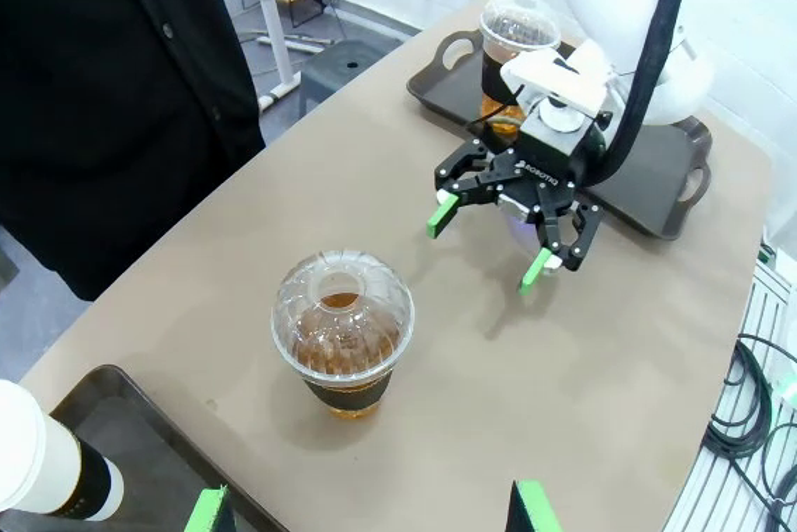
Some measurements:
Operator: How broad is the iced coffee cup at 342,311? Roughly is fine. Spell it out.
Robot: Eight centimetres.
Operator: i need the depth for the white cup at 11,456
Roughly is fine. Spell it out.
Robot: Twenty-six centimetres.
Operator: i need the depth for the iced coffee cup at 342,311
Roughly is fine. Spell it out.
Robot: Thirty centimetres.
